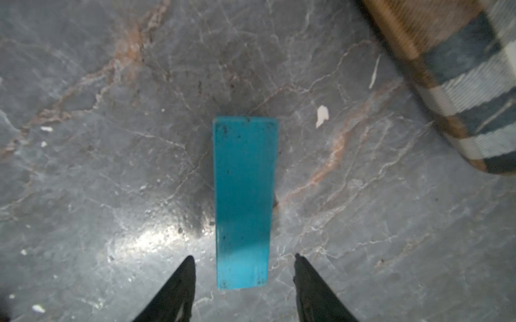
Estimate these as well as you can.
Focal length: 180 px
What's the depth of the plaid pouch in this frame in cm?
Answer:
I'd say 6.8 cm.
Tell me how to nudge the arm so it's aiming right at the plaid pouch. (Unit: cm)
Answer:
7.6 cm to the right and 9.6 cm up.
